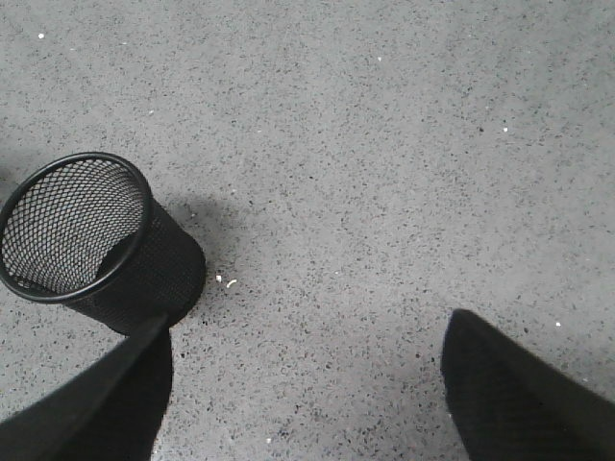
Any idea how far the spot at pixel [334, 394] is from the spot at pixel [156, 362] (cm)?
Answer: ~20.7 cm
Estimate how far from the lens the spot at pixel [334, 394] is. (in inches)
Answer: Depth: 11.3 in.
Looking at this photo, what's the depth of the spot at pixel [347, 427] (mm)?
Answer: I'd say 277 mm.
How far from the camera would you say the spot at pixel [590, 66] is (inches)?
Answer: I'd estimate 14.6 in.
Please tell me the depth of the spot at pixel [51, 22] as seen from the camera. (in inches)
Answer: About 19.2 in from the camera.
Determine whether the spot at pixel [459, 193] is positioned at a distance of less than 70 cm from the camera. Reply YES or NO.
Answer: YES
